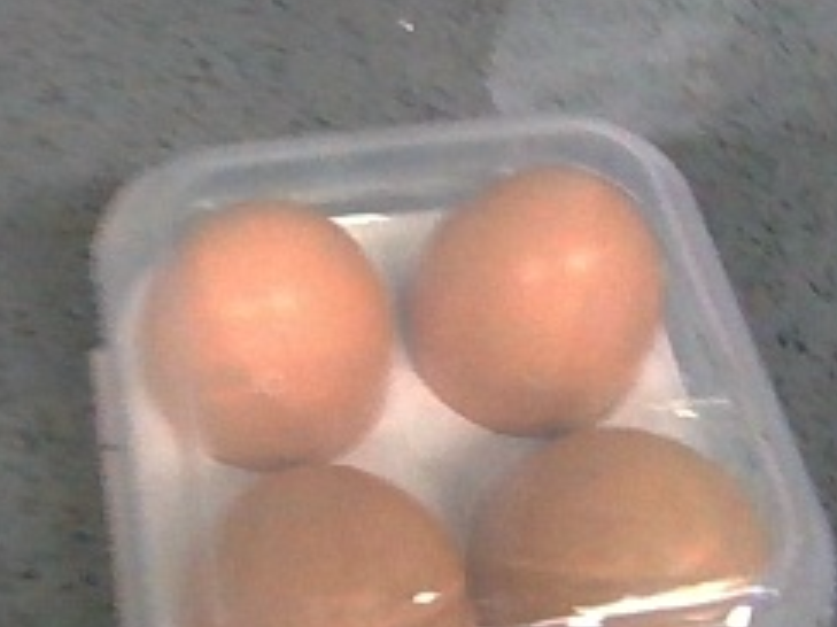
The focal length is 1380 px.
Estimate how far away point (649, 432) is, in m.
0.202
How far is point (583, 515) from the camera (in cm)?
19.6
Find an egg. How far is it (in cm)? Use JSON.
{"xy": [535, 301], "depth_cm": 21.7}
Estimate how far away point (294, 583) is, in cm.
18.3
